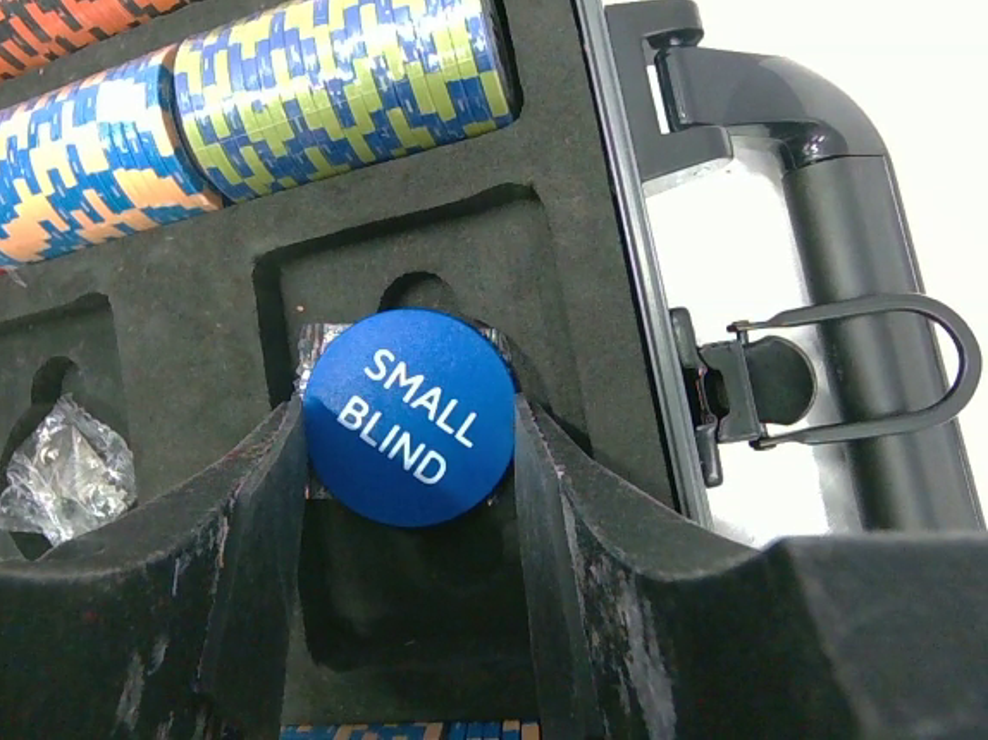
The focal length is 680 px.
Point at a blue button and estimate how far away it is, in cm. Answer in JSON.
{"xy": [408, 400], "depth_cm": 14.6}
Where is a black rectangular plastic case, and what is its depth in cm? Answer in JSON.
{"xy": [512, 231], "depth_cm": 14.5}
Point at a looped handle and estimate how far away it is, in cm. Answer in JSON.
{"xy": [944, 412], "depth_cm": 13.8}
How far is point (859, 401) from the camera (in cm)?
14.1
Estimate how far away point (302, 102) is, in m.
0.136
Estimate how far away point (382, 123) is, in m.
0.136
